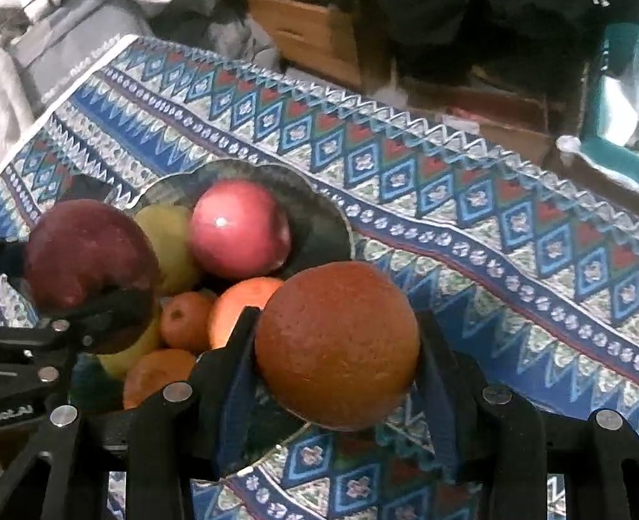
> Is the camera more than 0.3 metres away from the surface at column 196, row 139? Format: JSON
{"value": true}
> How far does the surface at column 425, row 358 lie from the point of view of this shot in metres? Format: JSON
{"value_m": 0.097}
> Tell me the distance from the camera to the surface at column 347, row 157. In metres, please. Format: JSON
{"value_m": 0.324}
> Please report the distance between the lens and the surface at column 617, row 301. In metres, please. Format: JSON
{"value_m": 0.226}
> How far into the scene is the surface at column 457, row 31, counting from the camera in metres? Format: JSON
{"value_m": 0.434}
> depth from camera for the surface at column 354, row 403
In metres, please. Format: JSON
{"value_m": 0.090}
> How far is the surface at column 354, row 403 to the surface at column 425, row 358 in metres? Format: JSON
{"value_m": 0.022}
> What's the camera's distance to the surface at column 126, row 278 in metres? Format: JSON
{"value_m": 0.163}
